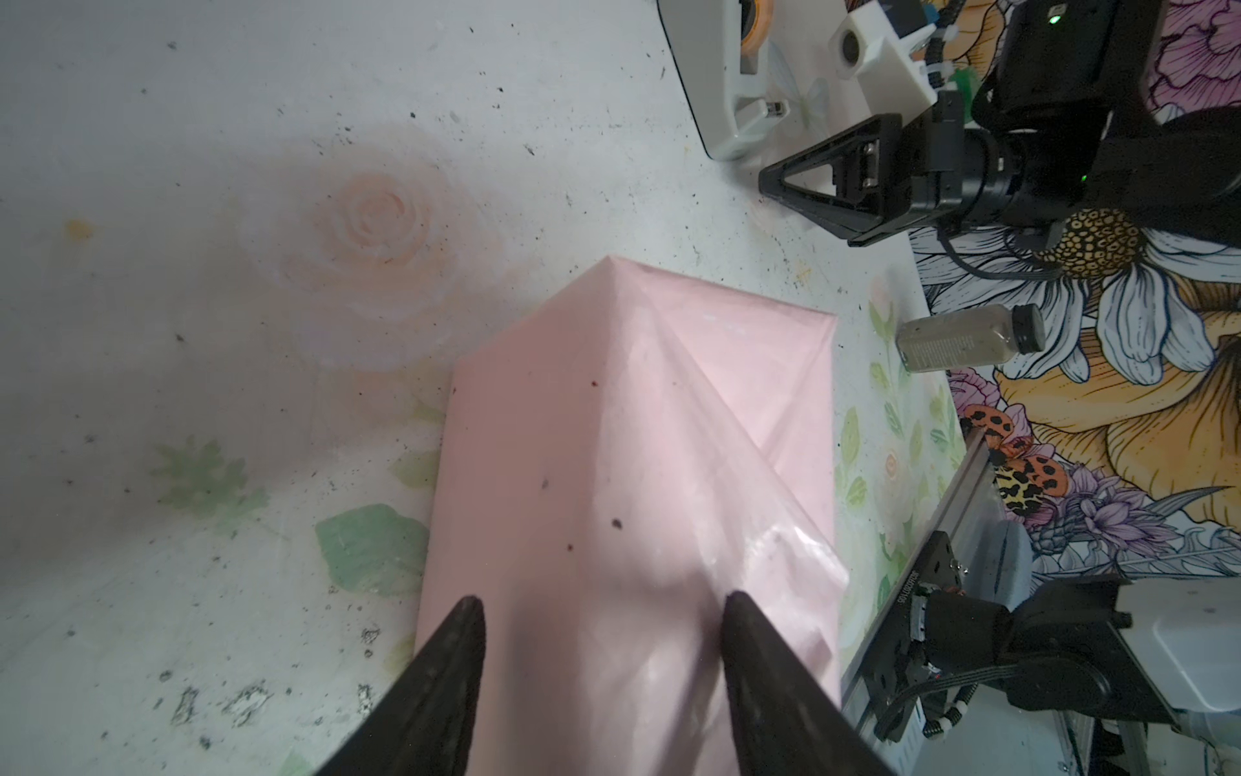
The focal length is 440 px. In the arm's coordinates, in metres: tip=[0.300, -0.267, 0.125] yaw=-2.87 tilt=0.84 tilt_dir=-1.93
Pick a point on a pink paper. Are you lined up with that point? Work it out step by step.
Pink paper: at (635, 486)
Going straight down, the gripper lands at: (601, 625)
Offset right in the image ≈ -0.003 m
Offset up in the image ≈ 0.029 m
Image right, in the arm's axes = (cos(yaw), sin(yaw)) = (cos(-2.87), sin(-2.87)) = (-0.963, -0.268)
Image up, in the arm's axes = (-sin(yaw), cos(yaw)) = (0.268, -0.963)
Move = offset right × image right + offset up × image up = -0.003 × (-0.963, -0.268) + 0.029 × (0.268, -0.963) = (0.011, -0.027) m
Target = tip + move = (0.300, -0.267) + (0.011, -0.027) = (0.311, -0.294) m
Distance to move = √(0.011² + (-0.027)²) = 0.029 m
Lined up (within 0.02 m)? 0.029 ≥ 0.02, so no
